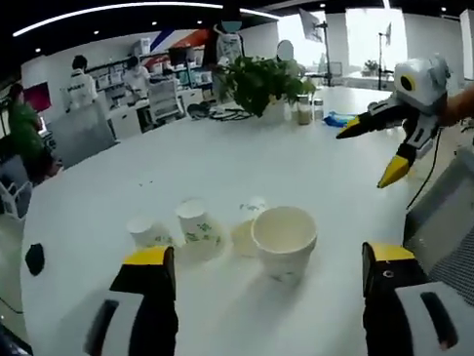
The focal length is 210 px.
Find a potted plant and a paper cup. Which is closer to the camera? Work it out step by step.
Potted plant: at (259, 85), depth ~ 75.3 cm
Paper cup: at (149, 233), depth ~ 23.9 cm
Depths: 23.9 < 75.3
Closer to the camera: paper cup
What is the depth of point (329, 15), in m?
4.657
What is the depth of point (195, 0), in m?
3.402
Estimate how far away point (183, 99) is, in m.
2.973
